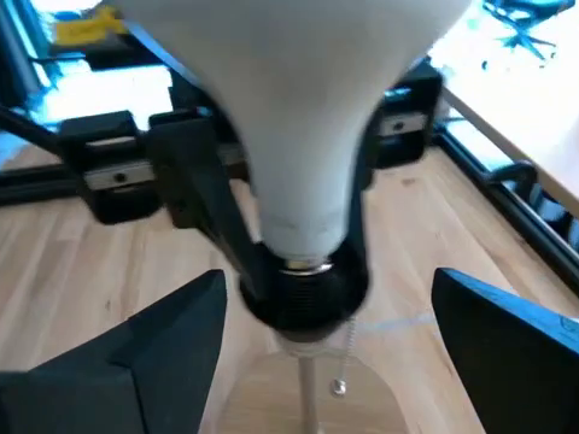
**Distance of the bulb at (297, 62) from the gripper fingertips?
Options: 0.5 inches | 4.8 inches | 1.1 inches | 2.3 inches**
2.3 inches

